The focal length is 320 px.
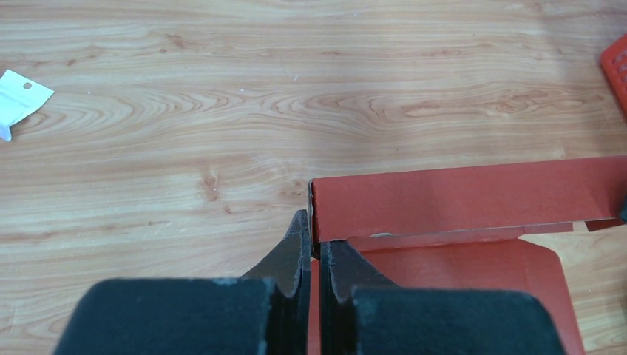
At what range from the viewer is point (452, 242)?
182 mm

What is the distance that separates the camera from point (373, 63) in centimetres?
39.9

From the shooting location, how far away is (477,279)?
17.8 centimetres

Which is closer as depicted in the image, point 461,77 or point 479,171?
point 479,171

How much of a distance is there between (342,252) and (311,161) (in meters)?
0.26

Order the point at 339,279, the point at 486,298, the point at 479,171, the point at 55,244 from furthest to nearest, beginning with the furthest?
the point at 55,244, the point at 479,171, the point at 339,279, the point at 486,298

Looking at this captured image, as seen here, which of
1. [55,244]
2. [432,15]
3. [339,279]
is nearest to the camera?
[339,279]

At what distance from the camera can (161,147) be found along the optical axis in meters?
0.34

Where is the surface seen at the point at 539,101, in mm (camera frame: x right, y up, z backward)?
(291, 104, -418)

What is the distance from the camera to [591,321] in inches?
13.82

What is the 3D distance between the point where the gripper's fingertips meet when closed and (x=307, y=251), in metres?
0.05

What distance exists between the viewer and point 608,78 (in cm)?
43.5

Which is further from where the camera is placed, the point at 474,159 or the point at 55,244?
the point at 474,159

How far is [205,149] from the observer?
1.127 feet

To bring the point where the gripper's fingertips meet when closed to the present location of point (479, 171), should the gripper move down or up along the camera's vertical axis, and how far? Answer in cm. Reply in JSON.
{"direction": "up", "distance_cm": 2.0}

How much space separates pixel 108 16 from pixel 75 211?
228mm

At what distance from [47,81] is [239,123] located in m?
0.21

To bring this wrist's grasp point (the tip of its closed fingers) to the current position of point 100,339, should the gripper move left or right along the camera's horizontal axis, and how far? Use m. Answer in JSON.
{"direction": "left", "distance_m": 0.019}

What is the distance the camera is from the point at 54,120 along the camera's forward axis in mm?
330

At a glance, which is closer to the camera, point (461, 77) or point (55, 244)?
point (55, 244)

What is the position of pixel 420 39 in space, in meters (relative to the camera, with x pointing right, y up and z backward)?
(0.133, 0.185, -0.418)

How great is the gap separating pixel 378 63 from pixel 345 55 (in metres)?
0.04

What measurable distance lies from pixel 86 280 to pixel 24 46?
10.46 inches

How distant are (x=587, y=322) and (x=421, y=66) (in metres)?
0.35

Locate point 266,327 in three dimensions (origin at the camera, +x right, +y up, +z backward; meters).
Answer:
(-0.005, -0.015, -0.032)

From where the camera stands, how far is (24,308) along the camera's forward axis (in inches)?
11.22

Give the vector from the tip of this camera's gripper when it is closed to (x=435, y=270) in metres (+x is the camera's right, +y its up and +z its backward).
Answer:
(0.067, -0.033, -0.029)
